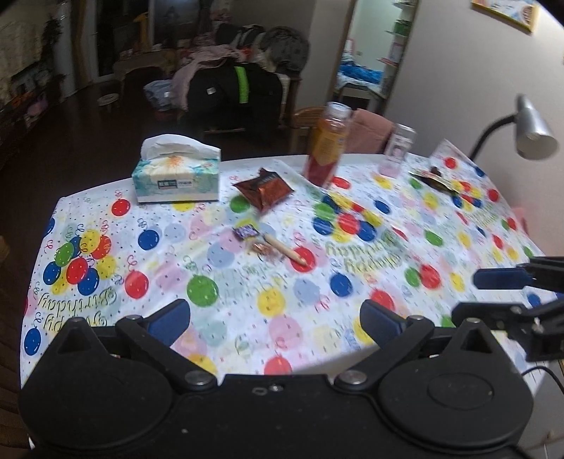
Operator: distance camera the wooden stick
(in cm) No need to be exact. Reply in plain English. (Use "unknown" if it's out of view.)
Robot: The camera is separated from the wooden stick by 42 cm.
Operator: Locate a balloon-print tablecloth and estimate the distance from the camera (cm). (Use "unknown" if it's out of view.)
Robot: (246,293), 37 cm
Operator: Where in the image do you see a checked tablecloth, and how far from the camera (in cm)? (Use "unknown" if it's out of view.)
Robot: unknown
